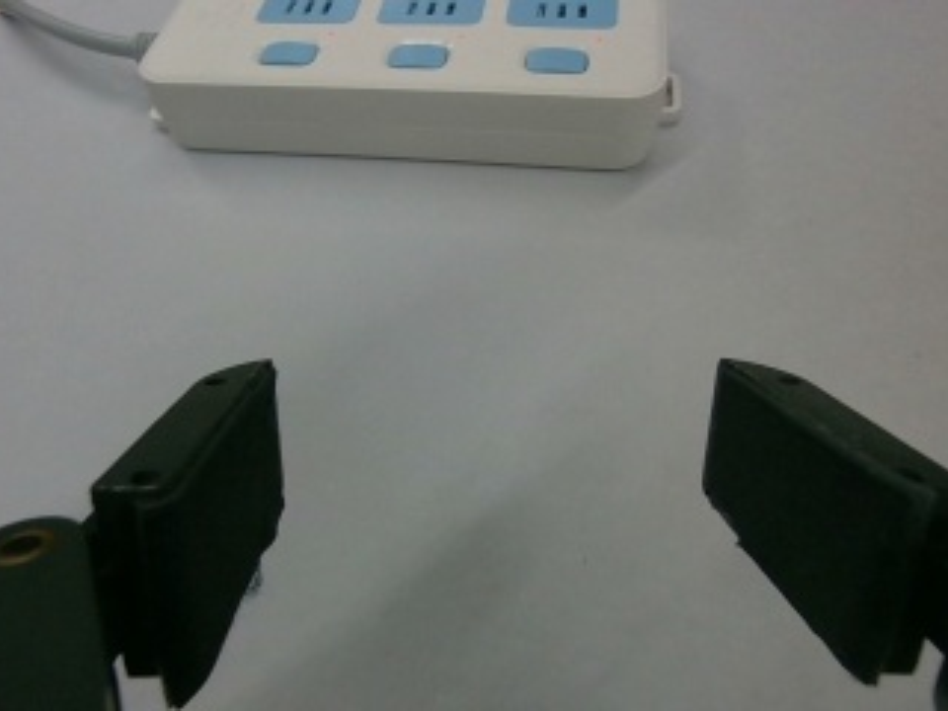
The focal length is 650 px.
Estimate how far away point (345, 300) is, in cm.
18.8
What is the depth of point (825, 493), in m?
0.08
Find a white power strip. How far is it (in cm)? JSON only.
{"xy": [528, 81], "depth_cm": 18.7}
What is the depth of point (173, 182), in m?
0.22
